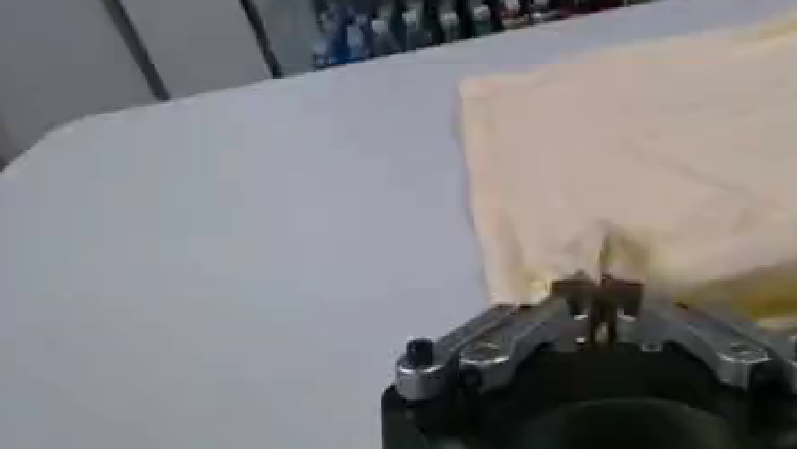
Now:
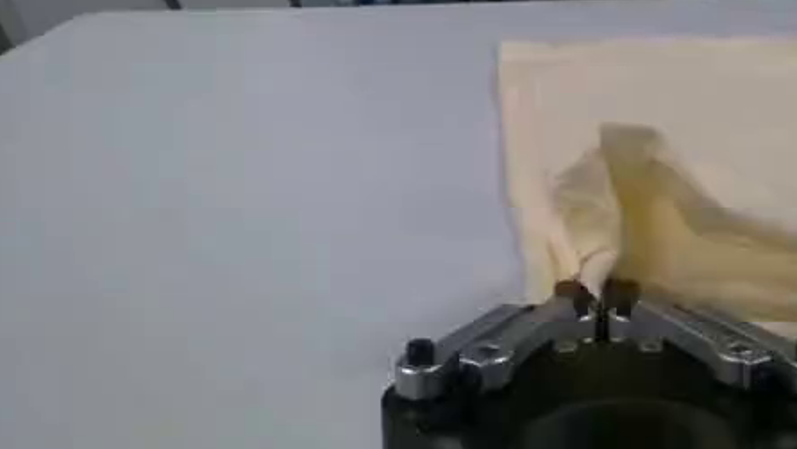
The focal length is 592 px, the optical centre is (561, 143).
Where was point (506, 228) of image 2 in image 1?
[490, 279]
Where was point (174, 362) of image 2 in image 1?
out of view
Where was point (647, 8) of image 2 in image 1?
[607, 21]
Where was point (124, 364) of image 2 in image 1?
out of view
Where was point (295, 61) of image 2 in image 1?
[272, 138]
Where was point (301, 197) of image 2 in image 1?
[291, 282]
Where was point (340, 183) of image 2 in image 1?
[327, 260]
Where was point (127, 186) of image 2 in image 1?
[125, 299]
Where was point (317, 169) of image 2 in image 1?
[304, 249]
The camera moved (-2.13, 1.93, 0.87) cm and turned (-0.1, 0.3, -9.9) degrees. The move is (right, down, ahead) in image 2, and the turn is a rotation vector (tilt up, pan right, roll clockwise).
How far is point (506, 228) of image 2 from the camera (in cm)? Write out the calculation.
In image 1: (490, 279)
Lens distortion: small
With the camera's turn undone = (490, 279) rotated by (0.1, -0.3, 9.9) degrees = (465, 264)
Parallax in x = 465 - 506 = -41 px
Pixels from centre = 465 - 561 = -96 px
Depth = (focal length · move right - pixels from centre · move ahead) / parallax = (592 · (-2.13) - (-96) · 0.87) / (-41) = (-1260.96 - (-83.52)) / (-41) = -1177.44 / (-41) = 28.7 cm
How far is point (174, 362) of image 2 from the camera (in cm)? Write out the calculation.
In image 1: out of view, so can't triangulate
Depth ≈ 21.3 cm
